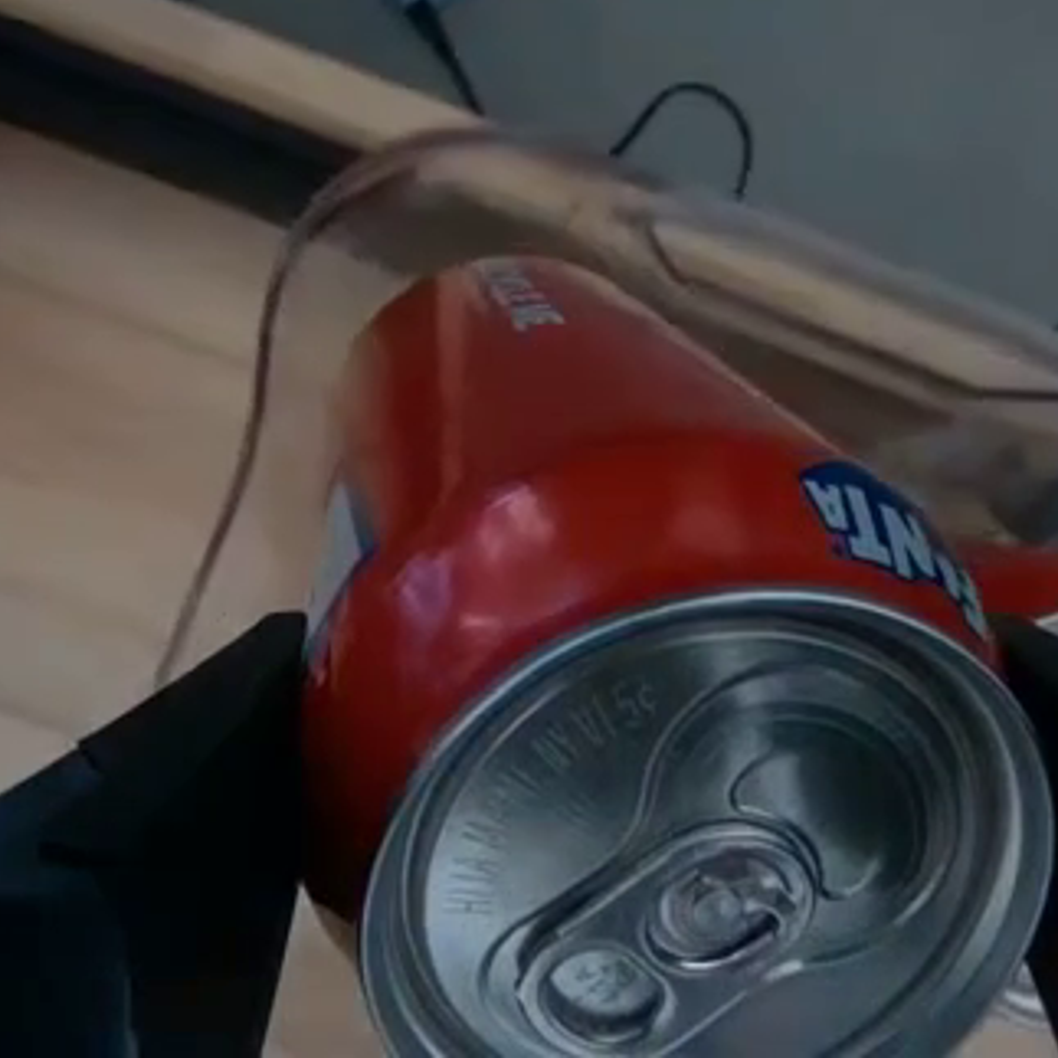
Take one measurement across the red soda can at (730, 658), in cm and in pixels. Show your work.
True size ≈ 5.5 cm
Edge pixels: (306, 658), (994, 658)
Size in the image = 994 - 306 = 688 px
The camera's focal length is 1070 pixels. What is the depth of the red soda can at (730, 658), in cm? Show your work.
Distance from the camera = focal length * true size / size in the image = 1070 * 5.5 / 688 = 8.6 cm
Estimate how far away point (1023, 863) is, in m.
0.084
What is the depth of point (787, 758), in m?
0.085
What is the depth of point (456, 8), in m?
1.091
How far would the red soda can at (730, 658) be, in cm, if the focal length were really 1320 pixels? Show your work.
Distance from the camera = focal length * true size / size in the image = 1320 * 5.5 / 688 = 10.6 cm
